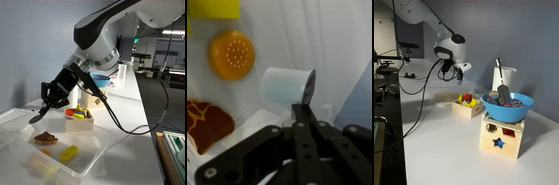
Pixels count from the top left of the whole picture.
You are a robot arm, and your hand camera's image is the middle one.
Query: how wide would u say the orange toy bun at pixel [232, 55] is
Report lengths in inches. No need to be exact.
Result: Probably around 3 inches.
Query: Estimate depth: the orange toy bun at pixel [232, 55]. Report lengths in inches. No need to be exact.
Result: Maybe 10 inches.
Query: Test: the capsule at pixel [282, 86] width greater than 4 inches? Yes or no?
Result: No.
